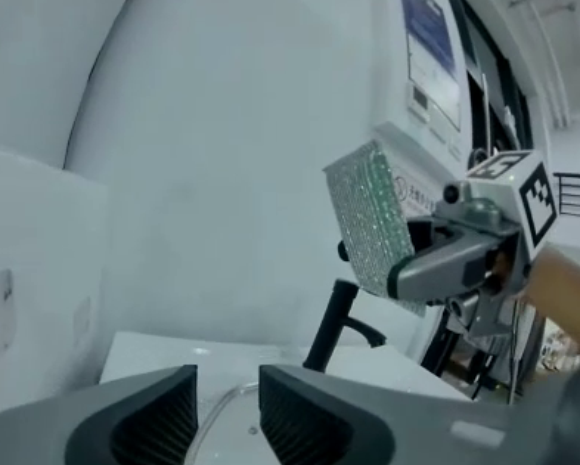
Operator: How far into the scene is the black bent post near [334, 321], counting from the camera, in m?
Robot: 0.373 metres
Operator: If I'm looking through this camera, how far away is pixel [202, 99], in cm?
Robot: 34.2 centimetres
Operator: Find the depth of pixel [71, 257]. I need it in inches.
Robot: 6.4 inches
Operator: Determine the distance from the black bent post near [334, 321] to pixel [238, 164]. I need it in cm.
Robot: 31.8 centimetres
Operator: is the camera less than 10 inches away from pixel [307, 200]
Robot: No
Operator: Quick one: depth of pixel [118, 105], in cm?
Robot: 27.2 centimetres
